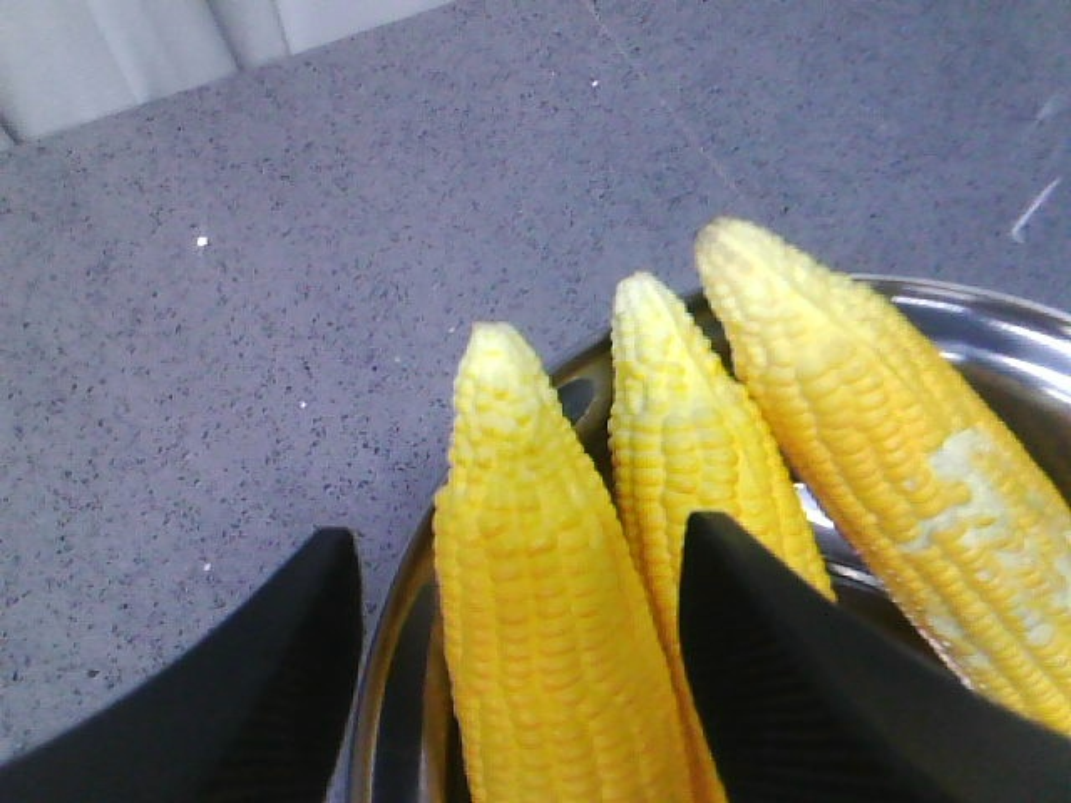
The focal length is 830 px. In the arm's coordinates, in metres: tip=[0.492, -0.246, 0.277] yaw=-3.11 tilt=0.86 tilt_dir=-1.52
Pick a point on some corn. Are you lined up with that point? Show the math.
Corn: pixel (921, 475)
Where the gripper would land if it went straight down: (515, 634)
Error right in the picture ≈ 0.093 m
Error up in the picture ≈ 0.037 m
Picture right, in the arm's axes = (cos(yaw), sin(yaw)) = (cos(-3.11), sin(-3.11)) = (-1.000, -0.032)
Picture up, in the arm's axes = (-sin(yaw), cos(yaw)) = (0.032, -1.000)
Move = error right × picture right + error up × picture up = 0.093 × (-1.000, -0.032) + 0.037 × (0.032, -1.000) = (-0.092, -0.040) m
Goal = tip + move = (0.492, -0.246) + (-0.092, -0.040) = (0.400, -0.286) m
Length of the move = √((-0.092)² + (-0.040)²) = 0.100 m
Lined up (within 0.02 m)? 0.100 ≥ 0.02, so no
